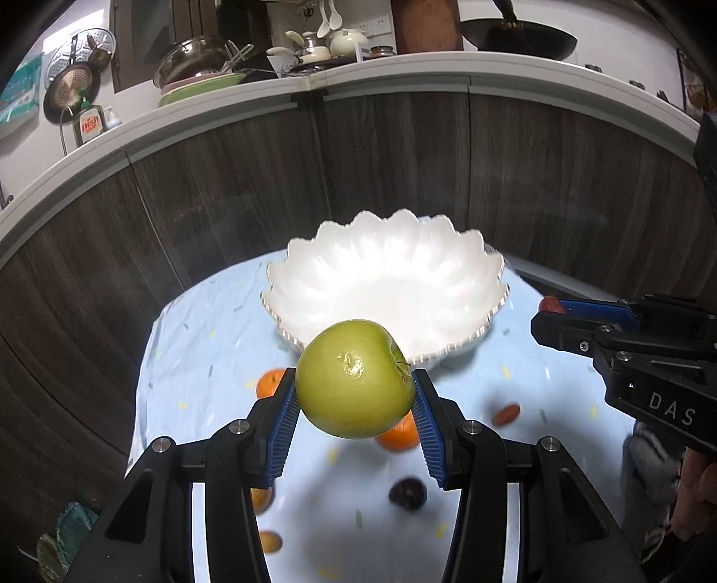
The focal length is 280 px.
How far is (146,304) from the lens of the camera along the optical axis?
1.368ft

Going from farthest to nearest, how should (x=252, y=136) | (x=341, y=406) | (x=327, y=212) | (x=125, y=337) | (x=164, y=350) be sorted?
(x=327, y=212), (x=252, y=136), (x=125, y=337), (x=164, y=350), (x=341, y=406)

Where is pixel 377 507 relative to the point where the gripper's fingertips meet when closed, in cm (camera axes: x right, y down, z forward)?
(1.8, 12.6, 4.4)

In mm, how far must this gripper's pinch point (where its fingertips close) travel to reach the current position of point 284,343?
213

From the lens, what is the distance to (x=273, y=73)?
76.2 centimetres

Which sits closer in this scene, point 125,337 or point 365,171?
point 125,337

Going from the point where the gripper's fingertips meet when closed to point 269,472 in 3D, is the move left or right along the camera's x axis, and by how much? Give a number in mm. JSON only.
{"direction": "left", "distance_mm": 23}

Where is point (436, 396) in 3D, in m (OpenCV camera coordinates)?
(0.029, 0.034, 0.094)

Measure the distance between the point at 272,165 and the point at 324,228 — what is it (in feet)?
0.909

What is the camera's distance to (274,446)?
71 mm

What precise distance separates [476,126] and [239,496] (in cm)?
53.1

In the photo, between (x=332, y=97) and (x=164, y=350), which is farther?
(x=332, y=97)

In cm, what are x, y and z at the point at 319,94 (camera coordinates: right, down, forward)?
(-8.5, -49.6, 50.9)

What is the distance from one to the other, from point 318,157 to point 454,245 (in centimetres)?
45.9

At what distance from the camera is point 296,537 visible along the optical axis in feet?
0.517

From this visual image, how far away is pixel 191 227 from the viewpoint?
0.447 meters

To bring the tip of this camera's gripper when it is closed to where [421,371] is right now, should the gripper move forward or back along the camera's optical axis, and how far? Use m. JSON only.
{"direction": "back", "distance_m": 0.018}

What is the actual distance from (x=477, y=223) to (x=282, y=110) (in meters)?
0.488

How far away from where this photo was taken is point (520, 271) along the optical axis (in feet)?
1.588

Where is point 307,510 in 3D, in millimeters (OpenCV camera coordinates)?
(-39, 168, 177)

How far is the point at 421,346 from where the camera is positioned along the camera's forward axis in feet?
0.944

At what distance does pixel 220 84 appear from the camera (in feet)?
1.787

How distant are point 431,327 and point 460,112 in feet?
1.240

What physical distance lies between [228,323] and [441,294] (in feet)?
0.967

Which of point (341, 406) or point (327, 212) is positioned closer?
point (341, 406)

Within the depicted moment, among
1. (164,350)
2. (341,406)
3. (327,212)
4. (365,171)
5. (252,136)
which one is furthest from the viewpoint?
(327,212)

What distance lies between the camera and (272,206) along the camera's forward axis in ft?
1.915
